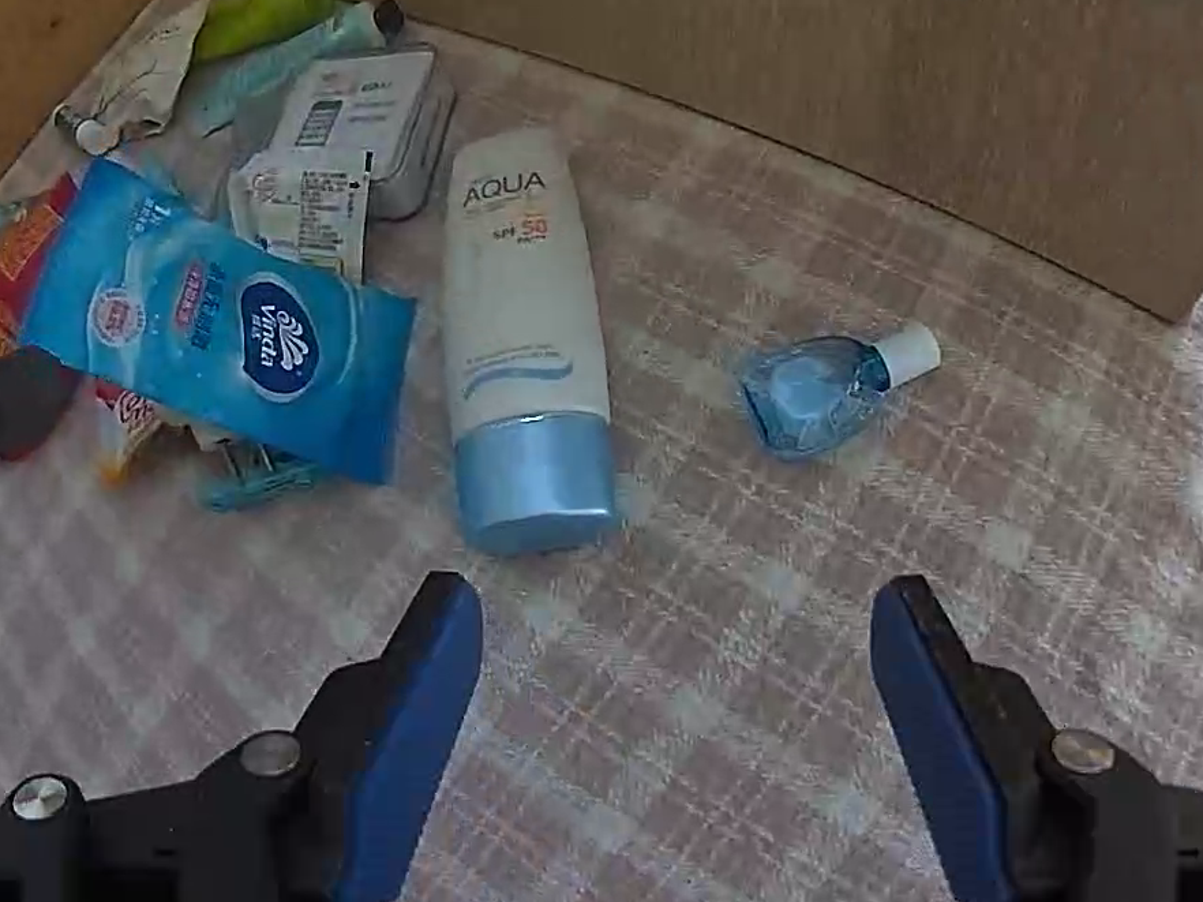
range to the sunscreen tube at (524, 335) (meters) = 0.224
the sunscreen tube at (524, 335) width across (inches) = 1.7
